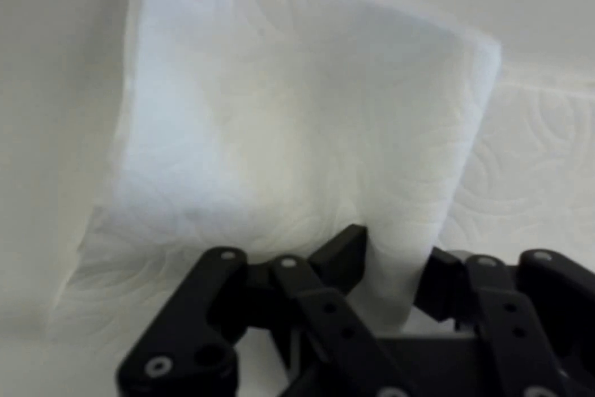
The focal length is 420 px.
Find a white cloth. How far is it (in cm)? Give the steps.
Pixel: (273, 148)
Edge pixels: (123, 142), (439, 231)
Size in the image = sqrt((439 - 123)**2 + (231 - 142)**2) = 328 px
Actual size ~ 11.1 cm
Distance = focal length * actual size / size in the image = 420 * 11.1 / 328 = 14.2 cm
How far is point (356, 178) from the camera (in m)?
0.15
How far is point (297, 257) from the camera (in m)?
0.13
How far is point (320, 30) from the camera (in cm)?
14.3
